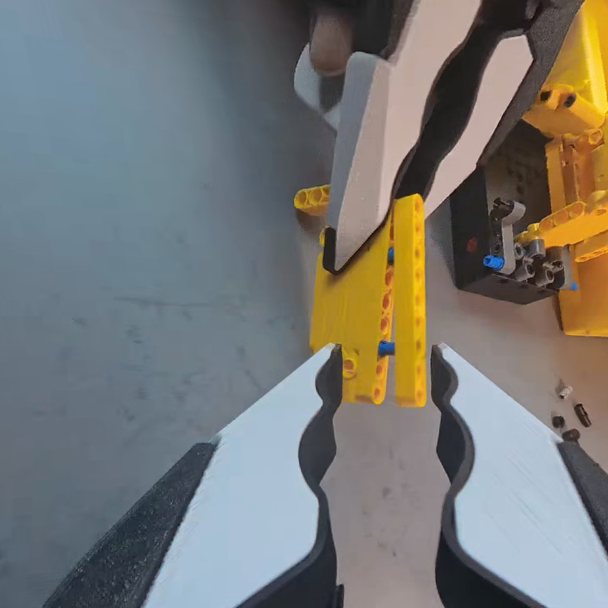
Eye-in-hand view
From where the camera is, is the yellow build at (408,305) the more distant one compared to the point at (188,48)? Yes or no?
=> no
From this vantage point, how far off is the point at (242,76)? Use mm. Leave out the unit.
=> 205
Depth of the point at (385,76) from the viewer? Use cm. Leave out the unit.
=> 13.9
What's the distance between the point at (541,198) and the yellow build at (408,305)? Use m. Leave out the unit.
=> 0.149
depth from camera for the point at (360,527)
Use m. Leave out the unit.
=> 0.167
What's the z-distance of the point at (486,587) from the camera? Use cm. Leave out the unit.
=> 5.6
